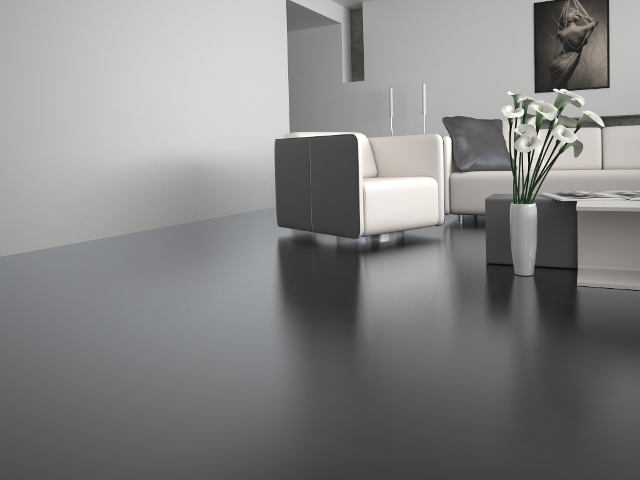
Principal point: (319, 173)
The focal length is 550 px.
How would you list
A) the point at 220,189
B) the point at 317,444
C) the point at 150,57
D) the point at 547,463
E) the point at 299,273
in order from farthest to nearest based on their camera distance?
the point at 220,189 > the point at 150,57 > the point at 299,273 > the point at 317,444 > the point at 547,463

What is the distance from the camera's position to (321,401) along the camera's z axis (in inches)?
48.0

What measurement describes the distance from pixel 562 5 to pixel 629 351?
17.8ft

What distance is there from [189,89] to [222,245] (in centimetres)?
179

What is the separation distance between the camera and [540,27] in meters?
6.13

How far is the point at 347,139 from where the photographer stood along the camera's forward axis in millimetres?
3207

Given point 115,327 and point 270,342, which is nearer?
point 270,342

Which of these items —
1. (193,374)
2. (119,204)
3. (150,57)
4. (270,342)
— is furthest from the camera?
(150,57)

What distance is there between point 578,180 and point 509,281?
1.88m

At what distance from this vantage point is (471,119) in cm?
440

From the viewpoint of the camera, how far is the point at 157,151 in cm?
432

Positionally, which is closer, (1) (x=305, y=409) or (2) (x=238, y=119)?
(1) (x=305, y=409)

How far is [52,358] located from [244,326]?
1.82 feet

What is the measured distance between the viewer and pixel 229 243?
3469 millimetres

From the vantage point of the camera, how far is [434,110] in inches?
265

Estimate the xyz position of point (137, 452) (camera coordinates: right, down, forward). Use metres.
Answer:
(-0.34, 0.52, 1.03)

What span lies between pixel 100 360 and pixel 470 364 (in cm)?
99

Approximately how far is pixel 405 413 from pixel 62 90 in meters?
3.22

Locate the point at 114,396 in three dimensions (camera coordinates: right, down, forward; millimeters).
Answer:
(-477, 515, 1273)

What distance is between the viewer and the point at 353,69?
753cm

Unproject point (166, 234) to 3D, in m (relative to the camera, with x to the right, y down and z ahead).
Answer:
(-1.10, 0.43, 3.94)

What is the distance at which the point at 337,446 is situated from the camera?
103 centimetres

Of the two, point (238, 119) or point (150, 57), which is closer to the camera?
point (150, 57)
